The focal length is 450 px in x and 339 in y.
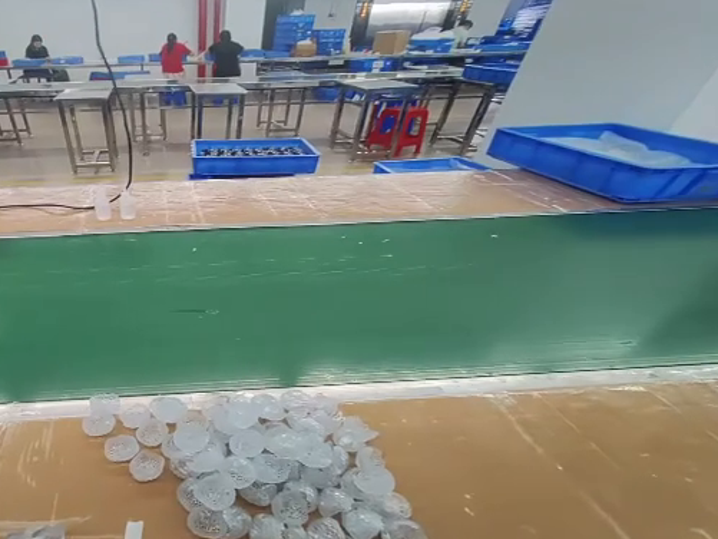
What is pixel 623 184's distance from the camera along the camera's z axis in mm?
1517

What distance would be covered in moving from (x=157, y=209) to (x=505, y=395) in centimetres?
85.2

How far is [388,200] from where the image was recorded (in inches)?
52.34

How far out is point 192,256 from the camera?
875 mm

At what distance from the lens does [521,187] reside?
1.588 metres

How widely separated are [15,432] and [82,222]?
734 mm

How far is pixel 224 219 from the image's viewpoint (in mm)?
1044

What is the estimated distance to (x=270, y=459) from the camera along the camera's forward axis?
425 millimetres

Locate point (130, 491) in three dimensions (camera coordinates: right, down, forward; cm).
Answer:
(-21.1, 29.1, 37.7)

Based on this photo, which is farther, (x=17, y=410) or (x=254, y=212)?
(x=254, y=212)

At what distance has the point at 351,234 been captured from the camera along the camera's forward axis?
1.082 meters

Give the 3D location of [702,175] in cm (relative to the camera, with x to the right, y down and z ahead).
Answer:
(76.1, -28.9, 152.8)

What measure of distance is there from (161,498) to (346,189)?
1160 mm

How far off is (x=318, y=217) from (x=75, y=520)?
3.126 feet

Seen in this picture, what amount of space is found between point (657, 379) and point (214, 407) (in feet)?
1.946

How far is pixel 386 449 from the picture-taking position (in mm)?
518

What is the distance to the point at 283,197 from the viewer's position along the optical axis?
1.231 metres

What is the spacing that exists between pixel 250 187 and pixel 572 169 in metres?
0.883

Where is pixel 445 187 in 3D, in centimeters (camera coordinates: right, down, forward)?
(21.4, -30.3, 149.7)
